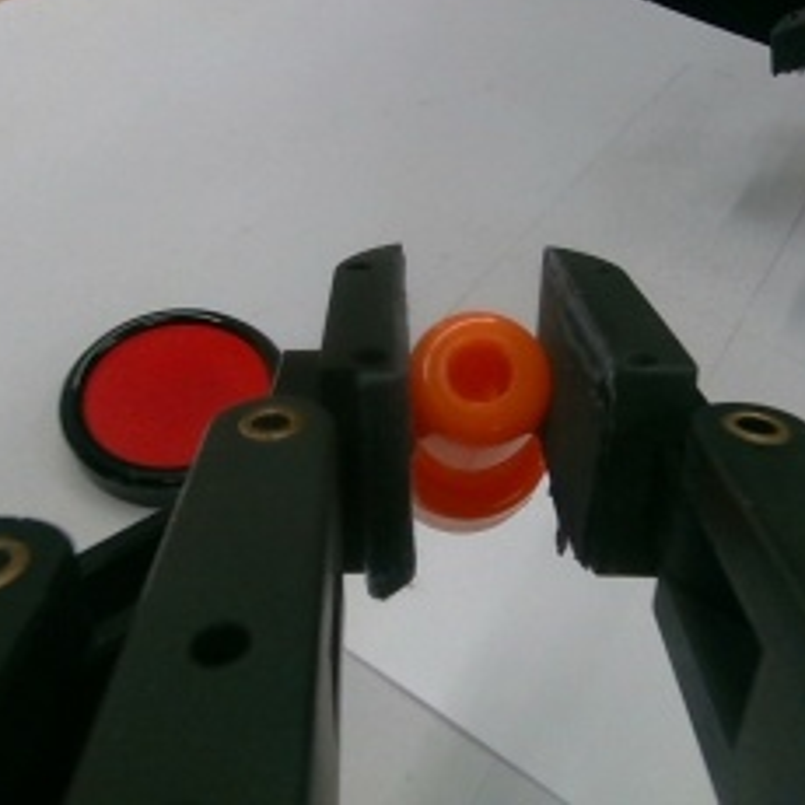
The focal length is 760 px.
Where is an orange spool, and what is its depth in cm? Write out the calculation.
Position in the image: (477, 362)
Opposite edges: (479, 313), (479, 530)
Apparent size = 530 - 313 = 217 px
Physical size ≈ 3.2 cm
Depth = focal length × physical size / apparent size = 760 × 3.2 / 217 = 11.2 cm
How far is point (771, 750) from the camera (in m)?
0.060
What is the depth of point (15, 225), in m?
0.284
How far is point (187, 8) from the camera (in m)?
0.398
